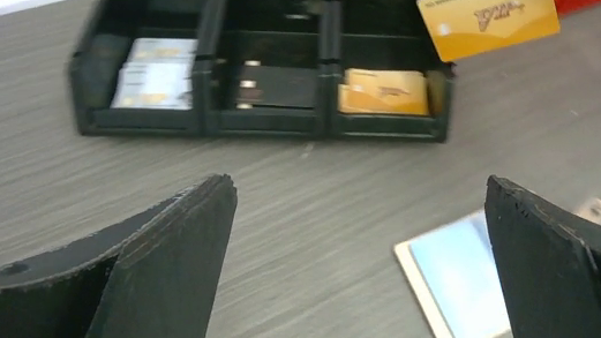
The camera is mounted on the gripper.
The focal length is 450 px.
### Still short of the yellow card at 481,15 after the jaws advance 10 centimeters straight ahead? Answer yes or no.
yes

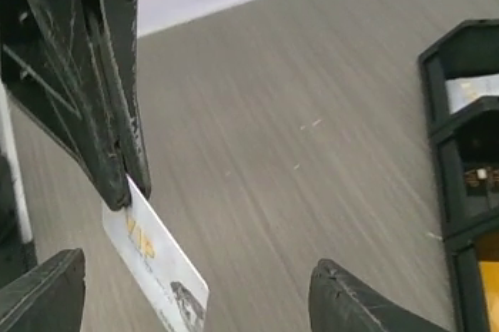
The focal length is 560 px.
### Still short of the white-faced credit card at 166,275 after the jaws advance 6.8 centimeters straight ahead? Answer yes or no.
no

